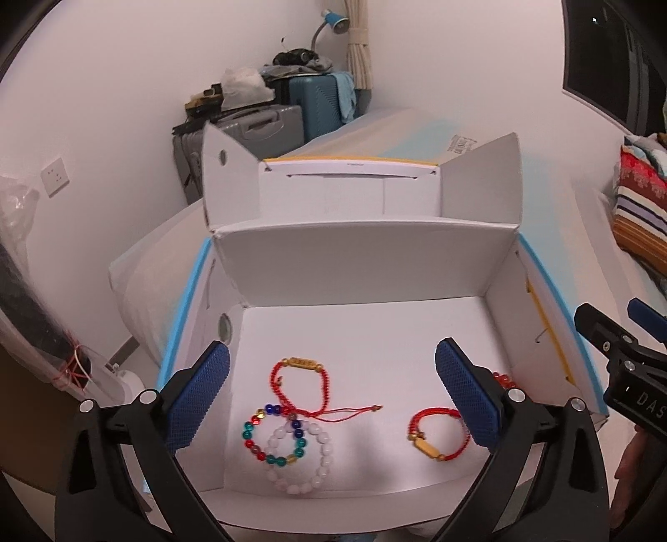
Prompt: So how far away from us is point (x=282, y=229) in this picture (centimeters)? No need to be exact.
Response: ~23 cm.

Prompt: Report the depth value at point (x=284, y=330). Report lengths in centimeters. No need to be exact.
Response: ~29 cm.

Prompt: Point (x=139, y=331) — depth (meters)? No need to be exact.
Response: ~0.33 m.

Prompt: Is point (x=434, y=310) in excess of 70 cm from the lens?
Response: No.

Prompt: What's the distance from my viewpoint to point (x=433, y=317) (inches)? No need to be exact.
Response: ~12 in.

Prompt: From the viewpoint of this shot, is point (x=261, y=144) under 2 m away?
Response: Yes.

